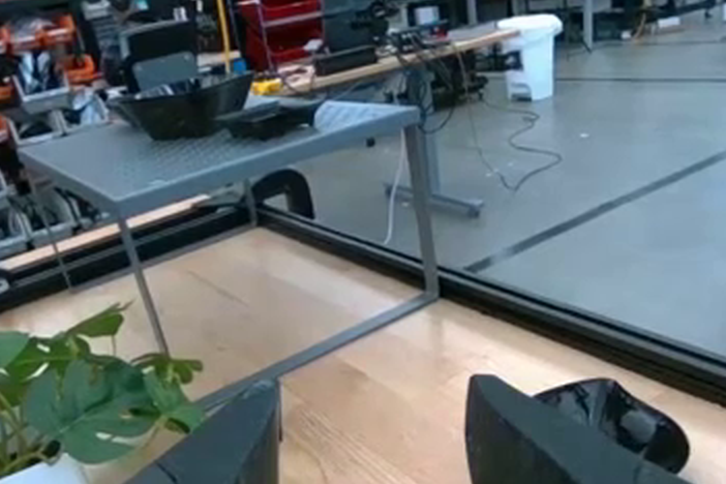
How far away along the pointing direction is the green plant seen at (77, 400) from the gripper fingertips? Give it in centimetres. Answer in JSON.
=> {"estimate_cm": 16.7}
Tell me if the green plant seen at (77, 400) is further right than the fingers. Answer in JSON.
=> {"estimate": false}
